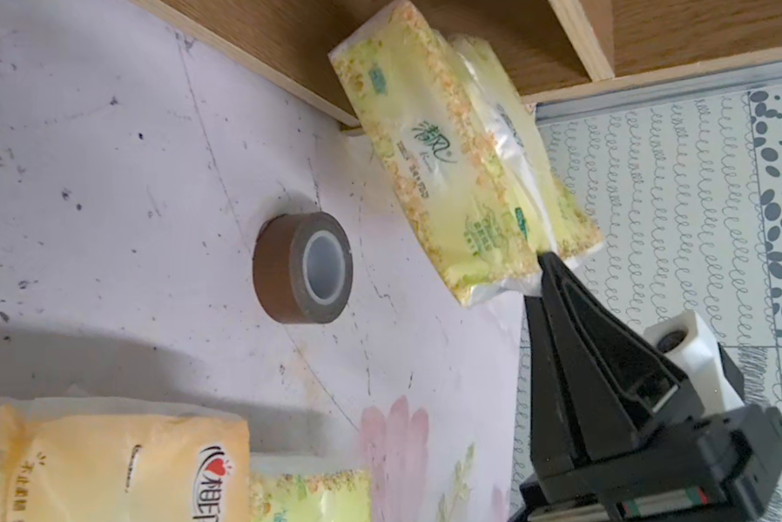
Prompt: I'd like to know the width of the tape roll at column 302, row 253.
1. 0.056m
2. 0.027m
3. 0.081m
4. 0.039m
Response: 1.

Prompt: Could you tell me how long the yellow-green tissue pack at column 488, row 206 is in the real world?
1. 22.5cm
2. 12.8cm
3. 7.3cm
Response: 2.

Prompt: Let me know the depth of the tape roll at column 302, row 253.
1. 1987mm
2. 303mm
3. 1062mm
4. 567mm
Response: 2.

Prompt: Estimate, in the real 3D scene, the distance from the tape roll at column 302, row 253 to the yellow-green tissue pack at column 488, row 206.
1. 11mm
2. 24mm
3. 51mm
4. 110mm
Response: 4.

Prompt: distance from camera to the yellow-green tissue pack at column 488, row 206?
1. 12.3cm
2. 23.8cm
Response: 2.

